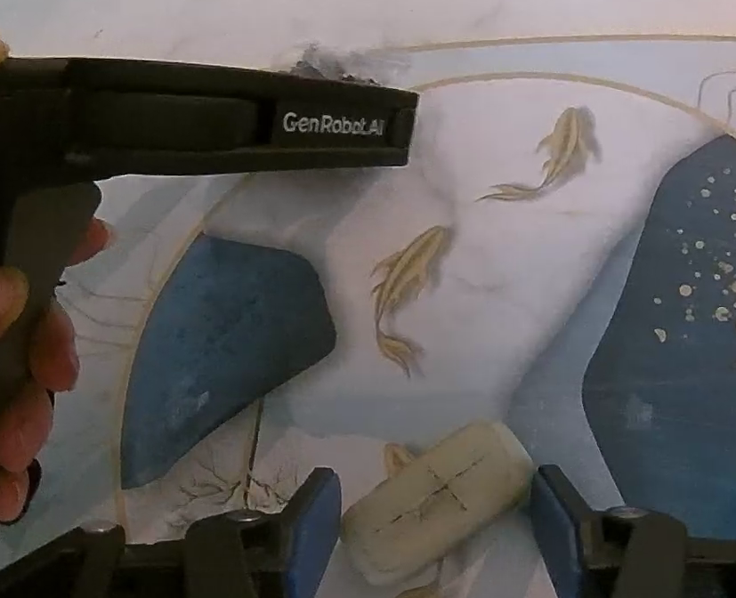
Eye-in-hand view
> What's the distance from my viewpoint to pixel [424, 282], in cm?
20.4
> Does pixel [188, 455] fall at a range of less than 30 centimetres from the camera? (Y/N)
Y.
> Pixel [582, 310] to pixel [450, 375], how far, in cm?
4.3
